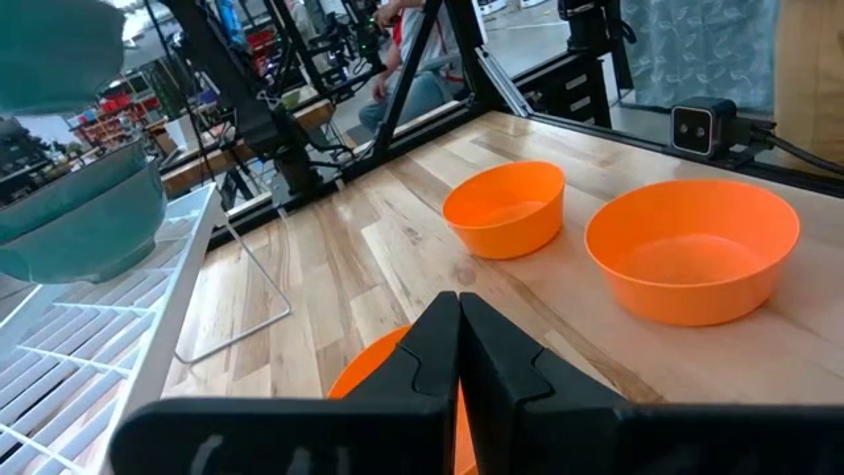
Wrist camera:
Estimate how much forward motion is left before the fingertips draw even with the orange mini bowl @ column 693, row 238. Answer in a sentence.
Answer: In the pointing direction, the distance still to close between the jaws and the orange mini bowl @ column 693, row 238 is 212 mm.
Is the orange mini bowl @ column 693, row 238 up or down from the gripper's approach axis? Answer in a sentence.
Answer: In the end effector's frame, pointing straight at the orange mini bowl @ column 693, row 238 requires the gripper to move down.
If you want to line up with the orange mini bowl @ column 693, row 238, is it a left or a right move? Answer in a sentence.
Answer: To grasp the orange mini bowl @ column 693, row 238, the jaws have to slide right.
